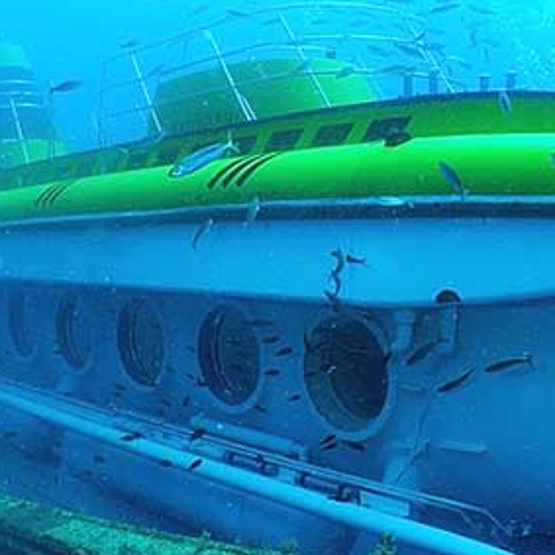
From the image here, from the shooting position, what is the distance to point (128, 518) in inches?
269

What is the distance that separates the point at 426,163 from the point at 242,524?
10.1ft

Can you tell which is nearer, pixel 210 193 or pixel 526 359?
pixel 526 359

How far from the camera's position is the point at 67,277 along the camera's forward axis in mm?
6658

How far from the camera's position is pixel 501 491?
4.64 meters

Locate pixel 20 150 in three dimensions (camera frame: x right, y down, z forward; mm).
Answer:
(-4397, -2181, 12044)

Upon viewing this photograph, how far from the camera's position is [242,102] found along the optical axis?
267 inches

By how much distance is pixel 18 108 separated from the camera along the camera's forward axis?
13.3 meters

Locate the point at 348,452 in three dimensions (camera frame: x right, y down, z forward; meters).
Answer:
(0.48, 1.24, 5.17)

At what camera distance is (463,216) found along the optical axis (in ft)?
13.4

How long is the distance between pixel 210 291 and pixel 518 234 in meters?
2.19

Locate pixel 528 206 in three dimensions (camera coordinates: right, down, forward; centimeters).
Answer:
(124, -34, 393)

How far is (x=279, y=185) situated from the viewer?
15.8ft

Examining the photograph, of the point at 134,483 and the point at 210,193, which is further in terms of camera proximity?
the point at 134,483

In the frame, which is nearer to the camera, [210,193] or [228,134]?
[210,193]

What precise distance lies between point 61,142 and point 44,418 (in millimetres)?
7587

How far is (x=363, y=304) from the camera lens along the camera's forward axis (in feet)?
14.5

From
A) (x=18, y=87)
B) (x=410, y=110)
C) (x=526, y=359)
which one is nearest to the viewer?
(x=526, y=359)

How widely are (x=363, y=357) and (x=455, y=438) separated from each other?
906mm

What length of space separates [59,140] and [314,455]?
398 inches

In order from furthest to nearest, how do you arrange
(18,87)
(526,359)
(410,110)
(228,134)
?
(18,87) > (228,134) > (410,110) > (526,359)

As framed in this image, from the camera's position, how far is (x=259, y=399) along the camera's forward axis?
5.67 meters

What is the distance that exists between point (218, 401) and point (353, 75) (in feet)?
12.1
